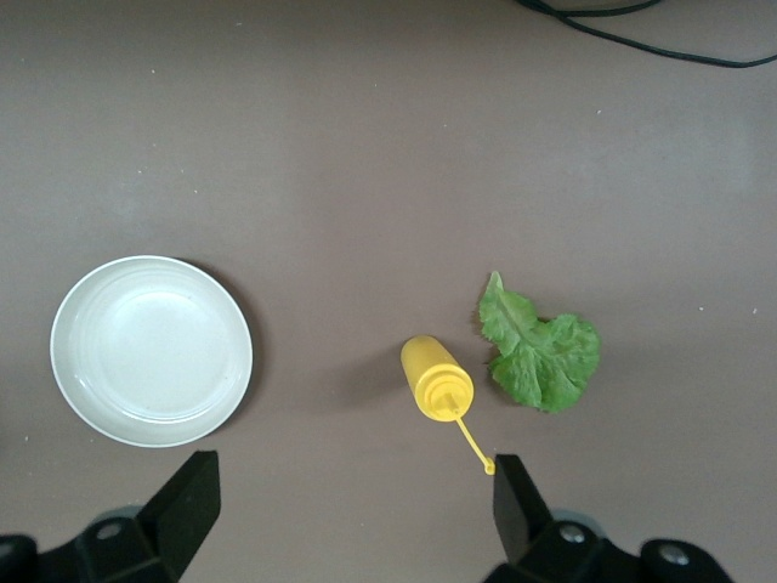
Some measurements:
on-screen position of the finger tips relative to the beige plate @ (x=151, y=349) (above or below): Below.
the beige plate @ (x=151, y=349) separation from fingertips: 40.7cm.
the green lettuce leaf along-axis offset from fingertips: 34.1cm.
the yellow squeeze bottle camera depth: 37.3cm.
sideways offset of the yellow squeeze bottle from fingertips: 4.8cm to the right.
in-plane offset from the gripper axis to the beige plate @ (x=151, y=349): 23.9cm to the left, 3.7cm down.
